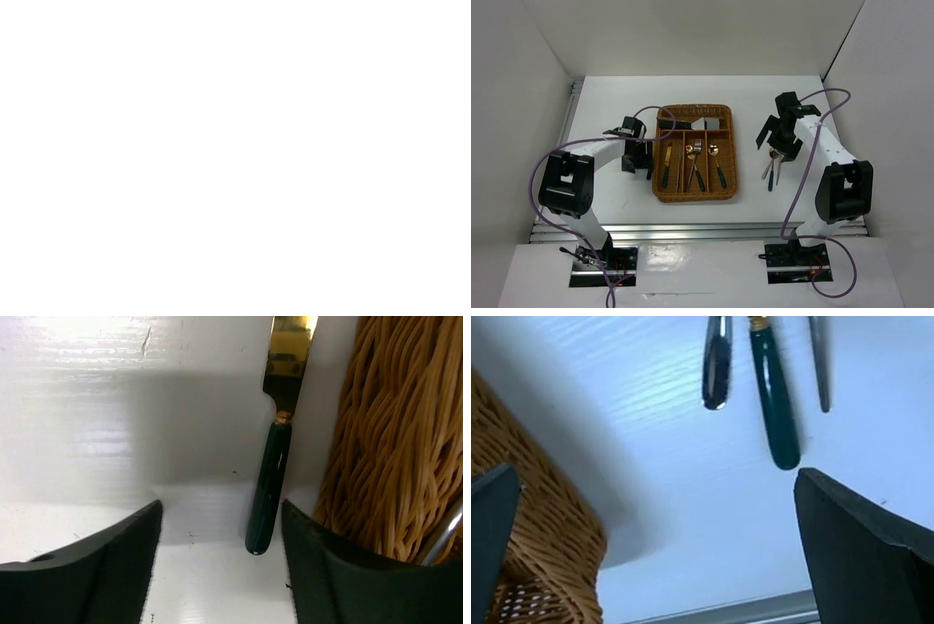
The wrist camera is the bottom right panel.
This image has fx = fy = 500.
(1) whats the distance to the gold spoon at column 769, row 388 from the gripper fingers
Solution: 106 mm
